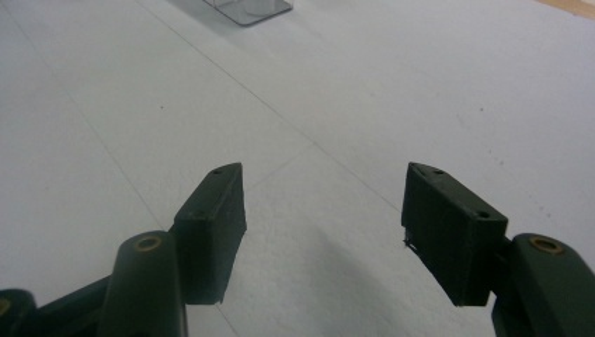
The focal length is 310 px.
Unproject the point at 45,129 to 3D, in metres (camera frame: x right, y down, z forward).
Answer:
(-0.150, -0.023, 0.181)

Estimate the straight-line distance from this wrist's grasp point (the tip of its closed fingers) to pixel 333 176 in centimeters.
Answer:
5.6

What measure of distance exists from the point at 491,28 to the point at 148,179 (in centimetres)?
30.0

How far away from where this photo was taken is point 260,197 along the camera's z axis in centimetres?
15.8

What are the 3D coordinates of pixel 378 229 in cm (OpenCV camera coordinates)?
(4.0, 3.0, 14.9)

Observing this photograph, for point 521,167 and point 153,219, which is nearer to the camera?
point 153,219

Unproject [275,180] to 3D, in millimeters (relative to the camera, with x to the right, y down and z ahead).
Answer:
(-11, 7, 164)

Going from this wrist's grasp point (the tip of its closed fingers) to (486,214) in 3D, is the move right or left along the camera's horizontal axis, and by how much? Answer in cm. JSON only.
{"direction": "right", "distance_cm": 3.4}

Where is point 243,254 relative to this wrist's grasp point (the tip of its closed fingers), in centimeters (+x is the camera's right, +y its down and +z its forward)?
(-3.3, 3.3, 2.7)

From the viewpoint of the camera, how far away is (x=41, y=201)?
152 millimetres

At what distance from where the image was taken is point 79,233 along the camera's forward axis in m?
0.143

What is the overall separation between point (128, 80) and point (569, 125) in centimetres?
29.5

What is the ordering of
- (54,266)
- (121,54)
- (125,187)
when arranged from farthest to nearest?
(121,54) → (125,187) → (54,266)

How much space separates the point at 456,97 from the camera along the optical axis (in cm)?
20.9

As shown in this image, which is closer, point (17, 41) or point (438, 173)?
point (438, 173)

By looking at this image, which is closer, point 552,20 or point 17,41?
point 17,41

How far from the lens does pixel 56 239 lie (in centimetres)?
14.1

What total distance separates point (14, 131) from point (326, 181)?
0.186 metres

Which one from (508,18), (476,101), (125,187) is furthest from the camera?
(508,18)

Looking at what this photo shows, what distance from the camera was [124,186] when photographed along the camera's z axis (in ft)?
0.523

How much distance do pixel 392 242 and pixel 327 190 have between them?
0.041m

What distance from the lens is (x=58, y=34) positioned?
0.794 ft

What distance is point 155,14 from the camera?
0.264m

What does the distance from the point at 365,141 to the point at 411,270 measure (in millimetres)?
78

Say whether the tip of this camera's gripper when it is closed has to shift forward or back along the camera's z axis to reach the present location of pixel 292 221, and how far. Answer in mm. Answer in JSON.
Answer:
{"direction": "forward", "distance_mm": 38}

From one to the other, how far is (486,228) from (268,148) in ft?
0.417

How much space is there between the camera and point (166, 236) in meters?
0.069
